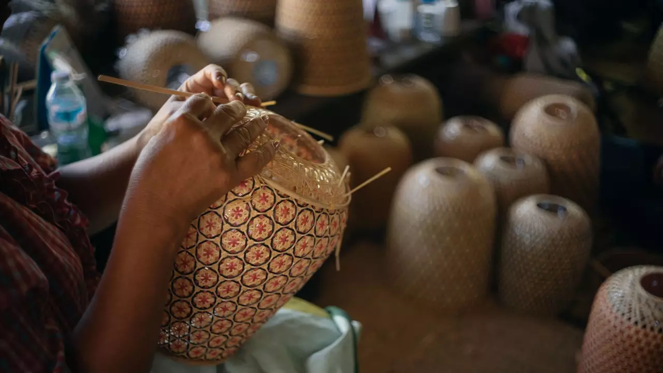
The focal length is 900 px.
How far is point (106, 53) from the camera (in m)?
2.222
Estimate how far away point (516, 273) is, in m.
2.078
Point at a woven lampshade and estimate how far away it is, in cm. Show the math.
Location: (442, 235)
Endpoints: (439, 309), (444, 158)
Size in pixels = √((444 - 439)² + (309 - 158)²) = 151 px
Actual size ≈ 34.5 cm
Distance = focal length · actual size / size in pixels = 900 · 34.5 / 151 = 205.6 cm
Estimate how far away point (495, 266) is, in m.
2.189
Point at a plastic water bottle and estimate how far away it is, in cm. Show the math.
Location: (68, 118)
Endpoints: (59, 71), (75, 161)
Size in pixels = √((75 - 59)² + (161 - 71)²) = 91 px
Actual size ≈ 17.4 cm
Distance = focal length · actual size / size in pixels = 900 · 17.4 / 91 = 172.1 cm
